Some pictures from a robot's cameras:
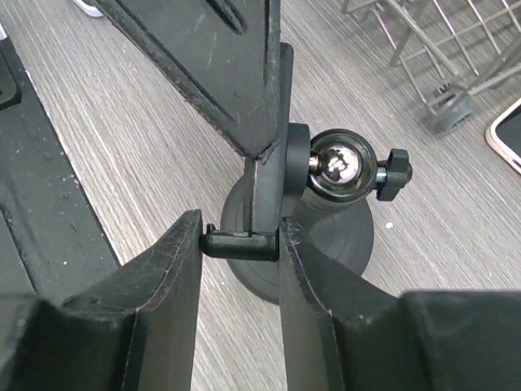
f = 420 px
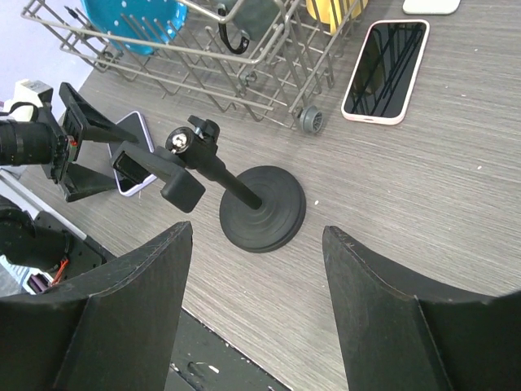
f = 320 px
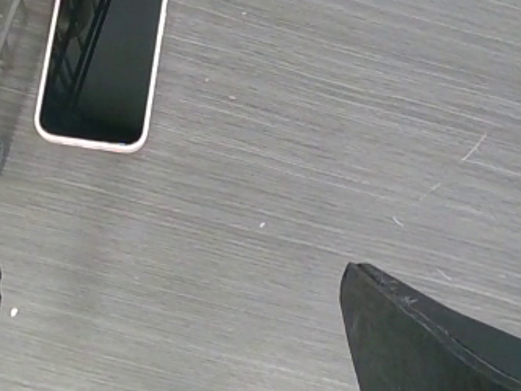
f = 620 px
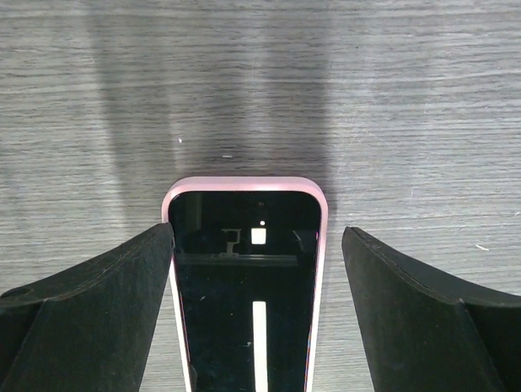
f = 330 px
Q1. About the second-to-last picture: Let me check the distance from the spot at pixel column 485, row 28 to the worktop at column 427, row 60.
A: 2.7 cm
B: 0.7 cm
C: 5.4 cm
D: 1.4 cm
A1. C

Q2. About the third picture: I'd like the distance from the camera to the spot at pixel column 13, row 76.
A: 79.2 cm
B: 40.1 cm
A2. B

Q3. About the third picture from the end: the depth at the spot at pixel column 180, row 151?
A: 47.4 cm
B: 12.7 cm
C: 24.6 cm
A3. C

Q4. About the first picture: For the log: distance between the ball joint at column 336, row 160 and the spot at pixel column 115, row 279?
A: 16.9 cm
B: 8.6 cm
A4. B

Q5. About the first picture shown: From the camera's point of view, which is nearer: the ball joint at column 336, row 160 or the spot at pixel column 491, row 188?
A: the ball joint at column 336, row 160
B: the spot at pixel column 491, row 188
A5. A

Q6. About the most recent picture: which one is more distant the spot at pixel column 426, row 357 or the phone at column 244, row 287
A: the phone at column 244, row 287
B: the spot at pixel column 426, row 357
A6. A

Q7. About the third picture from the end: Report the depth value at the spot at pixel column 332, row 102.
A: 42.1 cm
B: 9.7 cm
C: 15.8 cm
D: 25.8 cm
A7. A

